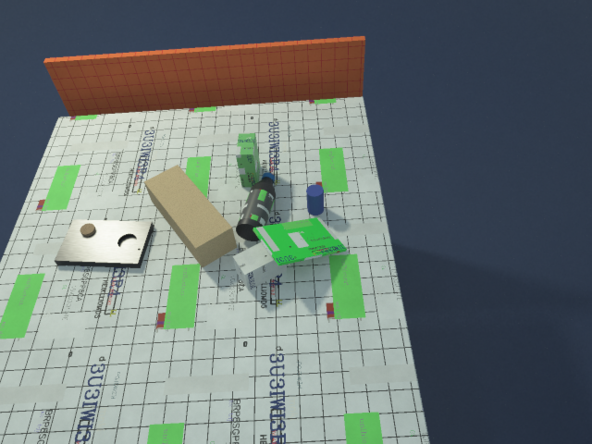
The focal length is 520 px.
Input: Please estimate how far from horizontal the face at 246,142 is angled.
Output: 0°
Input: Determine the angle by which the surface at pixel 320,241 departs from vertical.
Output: 66°
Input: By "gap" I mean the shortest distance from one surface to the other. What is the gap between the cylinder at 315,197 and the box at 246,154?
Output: 0.14 metres
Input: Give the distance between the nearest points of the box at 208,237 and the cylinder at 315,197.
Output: 0.18 metres
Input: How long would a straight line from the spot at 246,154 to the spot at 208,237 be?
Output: 0.22 metres
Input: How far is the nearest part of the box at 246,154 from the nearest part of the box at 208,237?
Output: 0.11 metres
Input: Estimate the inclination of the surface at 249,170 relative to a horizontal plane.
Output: 90°
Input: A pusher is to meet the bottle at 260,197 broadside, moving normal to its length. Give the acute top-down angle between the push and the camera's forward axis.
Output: 77°
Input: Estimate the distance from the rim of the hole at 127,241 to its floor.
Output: 0.01 metres
